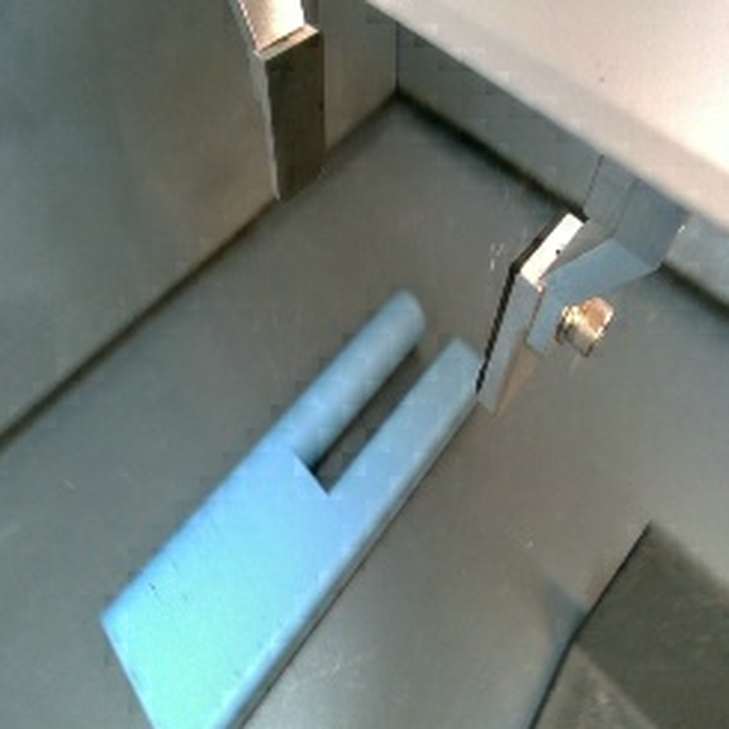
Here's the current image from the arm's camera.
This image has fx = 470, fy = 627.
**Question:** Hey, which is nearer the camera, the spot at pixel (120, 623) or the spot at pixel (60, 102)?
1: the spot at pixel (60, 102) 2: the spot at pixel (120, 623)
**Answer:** 2: the spot at pixel (120, 623)

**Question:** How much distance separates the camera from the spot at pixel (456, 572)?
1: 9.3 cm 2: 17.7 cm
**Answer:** 2: 17.7 cm

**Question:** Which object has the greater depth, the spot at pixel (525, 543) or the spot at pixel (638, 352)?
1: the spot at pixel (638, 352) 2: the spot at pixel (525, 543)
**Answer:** 1: the spot at pixel (638, 352)

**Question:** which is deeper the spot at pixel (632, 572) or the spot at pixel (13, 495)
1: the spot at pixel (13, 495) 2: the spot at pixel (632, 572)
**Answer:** 1: the spot at pixel (13, 495)

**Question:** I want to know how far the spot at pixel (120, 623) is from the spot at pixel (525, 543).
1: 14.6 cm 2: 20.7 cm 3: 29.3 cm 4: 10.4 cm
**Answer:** 1: 14.6 cm

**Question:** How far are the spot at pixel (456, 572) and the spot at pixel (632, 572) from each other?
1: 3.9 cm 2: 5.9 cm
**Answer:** 2: 5.9 cm

